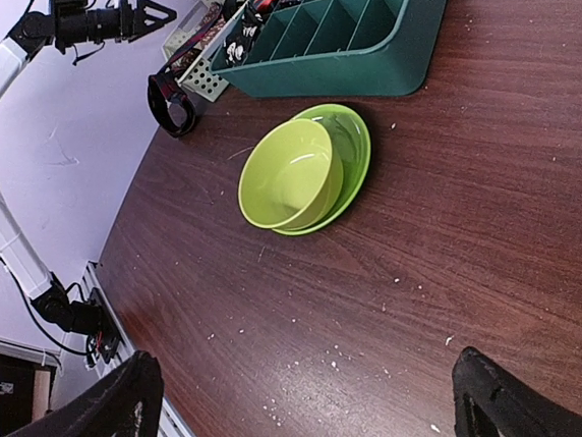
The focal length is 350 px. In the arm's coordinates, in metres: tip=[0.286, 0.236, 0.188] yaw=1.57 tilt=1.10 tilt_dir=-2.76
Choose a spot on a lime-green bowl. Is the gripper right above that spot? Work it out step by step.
Lime-green bowl: at (291, 176)
Where the gripper would land: (452, 366)
Gap right in the image ~ -0.128 m
Gap up in the image ~ 0.206 m
Image right, in the arm's axes = (cos(yaw), sin(yaw)) = (cos(1.57), sin(1.57)) = (0.001, 1.000)
Image up, in the arm's axes = (-sin(yaw), cos(yaw)) = (-1.000, 0.001)
Move = gap right * image right + gap up * image up = -0.128 * (0.001, 1.000) + 0.206 * (-1.000, 0.001) = (-0.206, -0.128) m
Goal = tip + move = (0.286, 0.236) + (-0.206, -0.128) = (0.080, 0.108) m
Distance to move = sqrt((-0.206)**2 + (-0.128)**2) = 0.243 m
Lined up (within 0.02 m)? 0.243 >= 0.02, so no
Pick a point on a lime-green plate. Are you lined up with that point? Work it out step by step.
Lime-green plate: at (346, 126)
Where the gripper would land: (452, 366)
Gap right in the image ~ -0.057 m
Gap up in the image ~ 0.239 m
Image right, in the arm's axes = (cos(yaw), sin(yaw)) = (cos(1.57), sin(1.57)) = (0.001, 1.000)
Image up, in the arm's axes = (-sin(yaw), cos(yaw)) = (-1.000, 0.001)
Move = gap right * image right + gap up * image up = -0.057 * (0.001, 1.000) + 0.239 * (-1.000, 0.001) = (-0.239, -0.057) m
Goal = tip + move = (0.286, 0.236) + (-0.239, -0.057) = (0.047, 0.179) m
Distance to move = sqrt((-0.239)**2 + (-0.057)**2) = 0.246 m
Lined up (within 0.02 m)? 0.246 >= 0.02, so no
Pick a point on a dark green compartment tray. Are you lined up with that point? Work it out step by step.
Dark green compartment tray: at (359, 39)
Where the gripper would land: (452, 366)
Gap right in the image ~ -0.004 m
Gap up in the image ~ 0.298 m
Image right, in the arm's axes = (cos(yaw), sin(yaw)) = (cos(1.57), sin(1.57)) = (0.001, 1.000)
Image up, in the arm's axes = (-sin(yaw), cos(yaw)) = (-1.000, 0.001)
Move = gap right * image right + gap up * image up = -0.004 * (0.001, 1.000) + 0.298 * (-1.000, 0.001) = (-0.298, -0.004) m
Goal = tip + move = (0.286, 0.236) + (-0.298, -0.004) = (-0.012, 0.232) m
Distance to move = sqrt((-0.298)**2 + (-0.004)**2) = 0.298 m
Lined up (within 0.02 m)? 0.298 >= 0.02, so no
